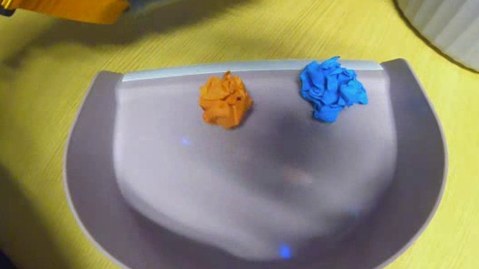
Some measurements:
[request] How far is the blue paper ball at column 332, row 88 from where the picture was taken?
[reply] The blue paper ball at column 332, row 88 sits about 16.9 centimetres away.
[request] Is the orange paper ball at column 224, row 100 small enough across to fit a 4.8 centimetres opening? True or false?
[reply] True
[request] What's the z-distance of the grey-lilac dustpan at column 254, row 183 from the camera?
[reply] Depth: 16.5 centimetres.
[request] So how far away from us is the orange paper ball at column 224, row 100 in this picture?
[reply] About 17.1 centimetres.
